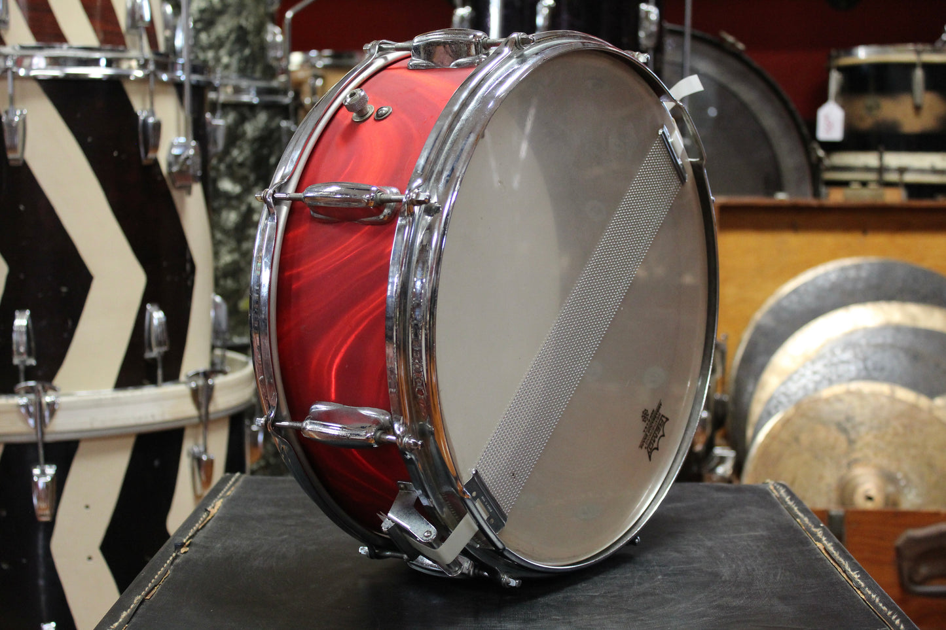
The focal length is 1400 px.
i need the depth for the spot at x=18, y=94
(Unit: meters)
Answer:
1.242 m.
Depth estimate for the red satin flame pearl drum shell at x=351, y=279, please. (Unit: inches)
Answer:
37.6 in.
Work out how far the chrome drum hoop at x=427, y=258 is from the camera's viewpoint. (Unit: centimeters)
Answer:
90.9 cm.
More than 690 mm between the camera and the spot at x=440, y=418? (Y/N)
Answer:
Y.
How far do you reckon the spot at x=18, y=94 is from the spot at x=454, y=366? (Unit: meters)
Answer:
0.547 m.
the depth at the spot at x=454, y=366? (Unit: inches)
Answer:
37.0 in.
